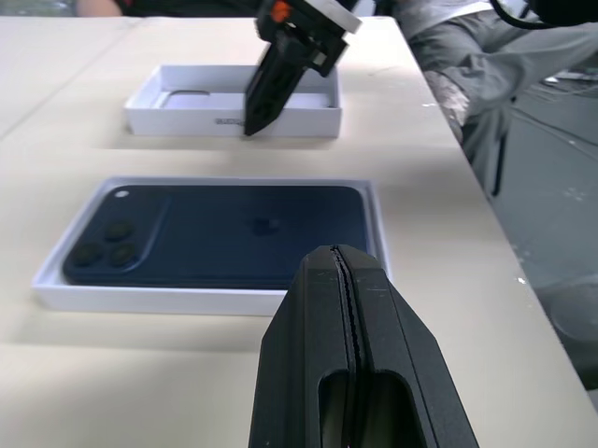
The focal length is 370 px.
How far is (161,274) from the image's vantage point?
0.179m

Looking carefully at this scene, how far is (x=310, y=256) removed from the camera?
0.282 feet

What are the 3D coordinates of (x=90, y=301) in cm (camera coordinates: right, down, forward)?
(-10.1, 3.7, 17.8)

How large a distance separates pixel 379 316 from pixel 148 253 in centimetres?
15.2

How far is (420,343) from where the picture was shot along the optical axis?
64mm

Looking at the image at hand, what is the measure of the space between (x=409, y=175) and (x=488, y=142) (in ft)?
2.588

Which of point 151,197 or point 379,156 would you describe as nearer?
point 151,197

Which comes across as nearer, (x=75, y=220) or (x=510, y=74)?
(x=75, y=220)

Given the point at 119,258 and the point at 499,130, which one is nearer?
the point at 119,258

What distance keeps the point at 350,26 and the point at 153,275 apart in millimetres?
198

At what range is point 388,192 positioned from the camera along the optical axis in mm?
251

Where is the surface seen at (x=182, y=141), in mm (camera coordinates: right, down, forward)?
(-93, -68, 296)

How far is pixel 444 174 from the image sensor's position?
268mm

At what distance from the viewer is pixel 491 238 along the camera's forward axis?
0.220m

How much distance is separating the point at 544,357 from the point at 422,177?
0.456ft

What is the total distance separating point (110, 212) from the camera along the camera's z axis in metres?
0.210

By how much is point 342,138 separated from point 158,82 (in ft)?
0.617

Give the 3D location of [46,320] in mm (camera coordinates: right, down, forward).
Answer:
(-123, 47, 177)

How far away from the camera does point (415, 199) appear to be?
24.6 centimetres

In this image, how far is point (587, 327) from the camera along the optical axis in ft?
1.030

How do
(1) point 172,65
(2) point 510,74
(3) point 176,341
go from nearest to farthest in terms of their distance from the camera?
(3) point 176,341
(1) point 172,65
(2) point 510,74

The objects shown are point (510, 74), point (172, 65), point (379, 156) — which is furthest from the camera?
point (510, 74)
